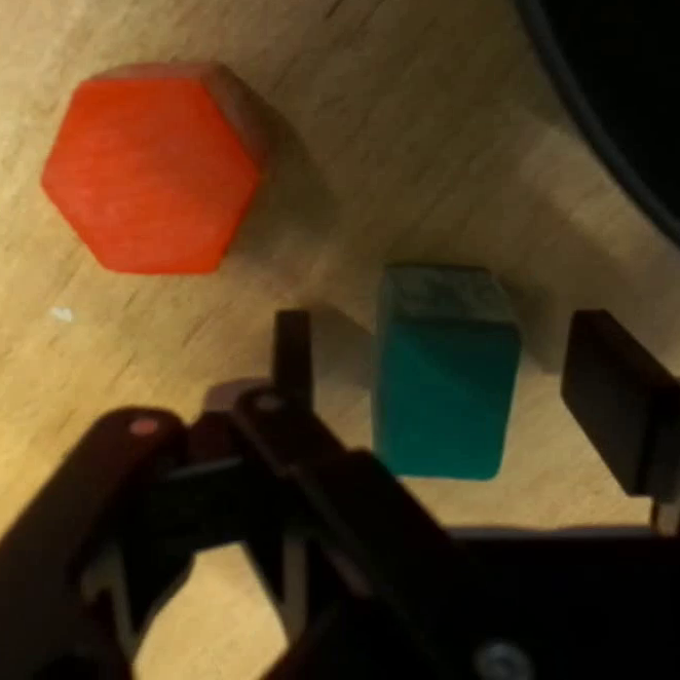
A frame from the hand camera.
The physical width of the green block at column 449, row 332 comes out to 2.6 cm.
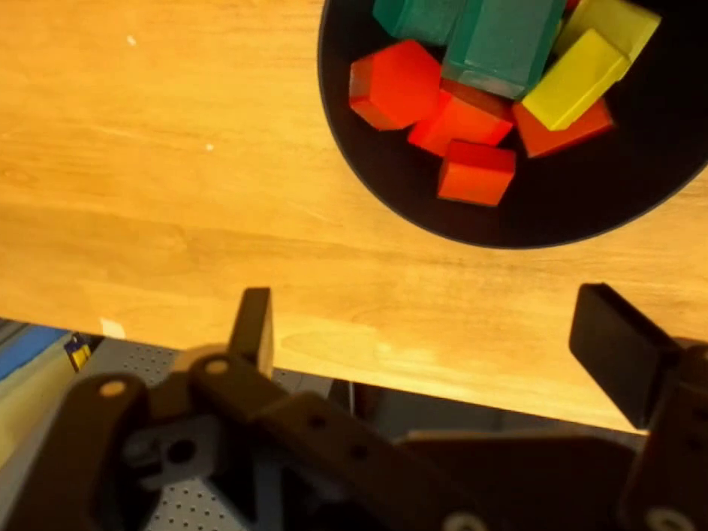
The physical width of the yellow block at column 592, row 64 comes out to 2.5 cm.
